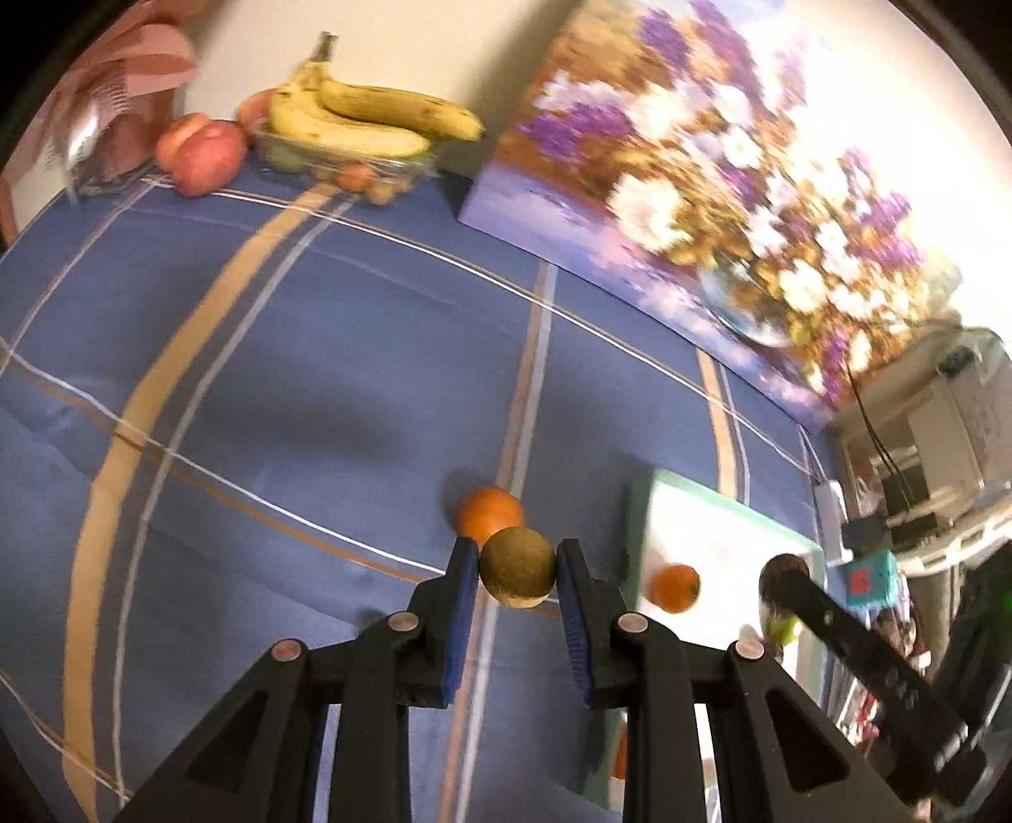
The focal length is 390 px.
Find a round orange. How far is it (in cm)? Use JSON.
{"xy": [490, 509], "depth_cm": 19.4}
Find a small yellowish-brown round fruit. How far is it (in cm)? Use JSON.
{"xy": [518, 558], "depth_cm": 11.1}
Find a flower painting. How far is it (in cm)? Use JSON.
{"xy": [680, 152], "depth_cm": 24.2}
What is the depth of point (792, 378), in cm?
40.9
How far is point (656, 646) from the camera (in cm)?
6.4
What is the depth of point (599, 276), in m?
0.350
